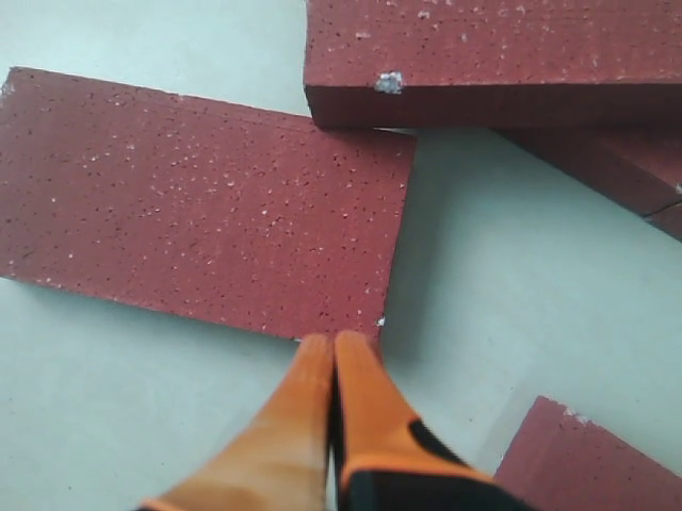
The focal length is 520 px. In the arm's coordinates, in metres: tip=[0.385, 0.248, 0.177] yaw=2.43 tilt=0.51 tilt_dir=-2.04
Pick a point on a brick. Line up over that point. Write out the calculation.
Brick: pixel (214, 212)
Spot straight below the gripper: (373, 332)
Offset right in the image: about -0.083 m
Offset up in the image: about 0.064 m
Image right, in the arm's axes = (cos(yaw), sin(yaw)) = (cos(2.43), sin(2.43)) = (-0.757, 0.653)
Image up, in the arm's axes = (-sin(yaw), cos(yaw)) = (-0.653, -0.757)
Move = offset right * image right + offset up * image up = -0.083 * (-0.757, 0.653) + 0.064 * (-0.653, -0.757) = (0.021, -0.103) m
Goal = tip + move = (0.385, 0.248) + (0.021, -0.103) = (0.406, 0.145) m
Distance to move = sqrt(0.021^2 + (-0.103)^2) = 0.105 m
Lined up to begin with (within 0.02 m)? 0.105 >= 0.02, so no
